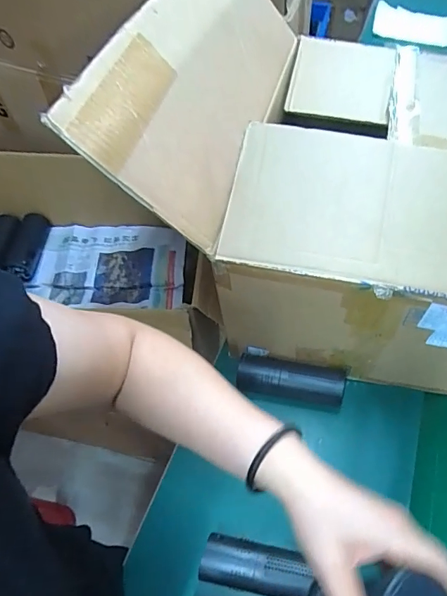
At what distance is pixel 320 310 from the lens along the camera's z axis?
0.514m

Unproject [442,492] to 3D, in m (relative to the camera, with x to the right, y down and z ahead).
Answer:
(0.338, 0.302, 0.545)

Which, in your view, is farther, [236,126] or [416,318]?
[236,126]

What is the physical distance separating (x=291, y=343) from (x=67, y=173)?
64.0cm

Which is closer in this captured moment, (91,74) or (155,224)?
(91,74)

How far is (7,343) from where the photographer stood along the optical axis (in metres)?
0.237

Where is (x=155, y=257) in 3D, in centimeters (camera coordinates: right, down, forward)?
(-13.6, -8.1, 101.1)

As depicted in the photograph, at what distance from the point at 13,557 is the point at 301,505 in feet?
0.553

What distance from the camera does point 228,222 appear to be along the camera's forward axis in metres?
0.518

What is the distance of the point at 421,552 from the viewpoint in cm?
23.4

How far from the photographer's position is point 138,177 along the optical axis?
46.7 centimetres

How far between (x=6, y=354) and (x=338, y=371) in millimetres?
467

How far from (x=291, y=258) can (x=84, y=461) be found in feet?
3.661

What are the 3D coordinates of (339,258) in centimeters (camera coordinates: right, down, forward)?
(14.0, -4.3, 46.7)

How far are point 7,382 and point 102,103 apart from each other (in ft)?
1.064

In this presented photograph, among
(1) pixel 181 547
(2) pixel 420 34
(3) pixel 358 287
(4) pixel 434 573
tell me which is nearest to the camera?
(4) pixel 434 573

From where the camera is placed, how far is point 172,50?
0.590 metres

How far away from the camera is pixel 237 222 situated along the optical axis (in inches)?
20.29

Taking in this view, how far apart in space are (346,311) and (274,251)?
117 millimetres

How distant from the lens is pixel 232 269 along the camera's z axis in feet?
1.650

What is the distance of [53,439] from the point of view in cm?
134.1

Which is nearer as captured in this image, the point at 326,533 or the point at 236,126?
the point at 326,533

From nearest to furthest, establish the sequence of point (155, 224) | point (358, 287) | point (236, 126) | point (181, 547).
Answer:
point (358, 287) → point (181, 547) → point (236, 126) → point (155, 224)
